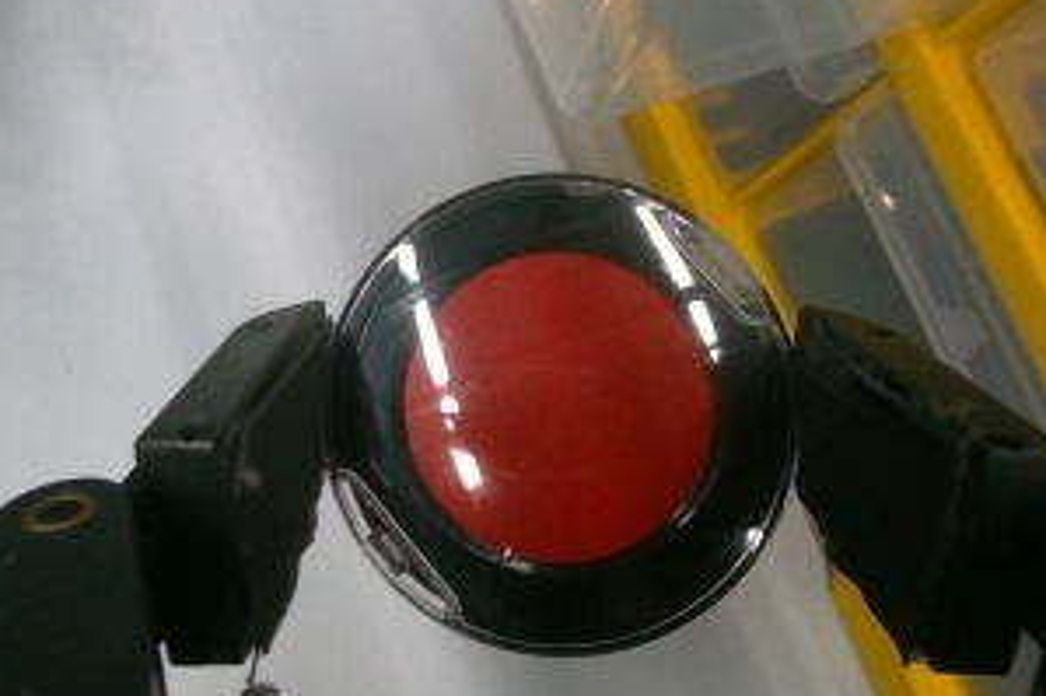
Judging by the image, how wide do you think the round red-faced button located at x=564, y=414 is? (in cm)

3.3 centimeters

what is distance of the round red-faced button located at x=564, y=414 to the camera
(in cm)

8.2 centimeters

